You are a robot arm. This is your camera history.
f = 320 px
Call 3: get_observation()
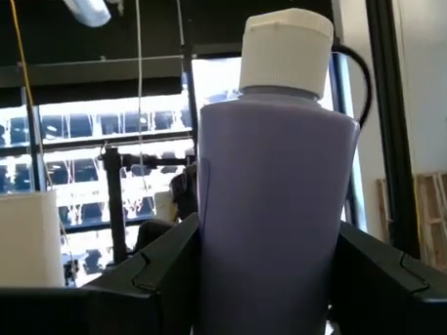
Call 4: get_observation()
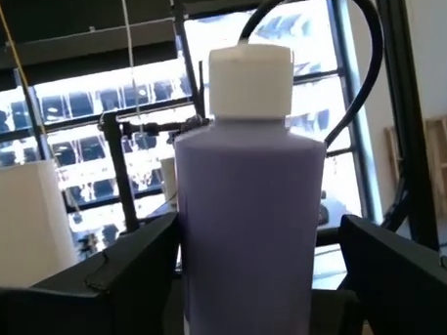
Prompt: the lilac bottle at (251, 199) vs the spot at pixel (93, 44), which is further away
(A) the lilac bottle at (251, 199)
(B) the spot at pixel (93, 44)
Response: (B)

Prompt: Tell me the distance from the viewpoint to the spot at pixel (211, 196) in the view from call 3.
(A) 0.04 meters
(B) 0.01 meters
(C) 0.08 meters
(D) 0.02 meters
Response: (C)

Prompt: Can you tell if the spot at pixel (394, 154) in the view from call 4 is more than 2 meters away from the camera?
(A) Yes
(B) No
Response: (A)

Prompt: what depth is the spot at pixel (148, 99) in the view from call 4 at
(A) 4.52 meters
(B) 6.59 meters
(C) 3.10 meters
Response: (C)

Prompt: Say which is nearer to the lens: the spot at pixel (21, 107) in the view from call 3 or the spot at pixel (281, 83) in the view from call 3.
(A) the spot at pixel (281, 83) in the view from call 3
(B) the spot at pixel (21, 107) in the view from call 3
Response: (A)

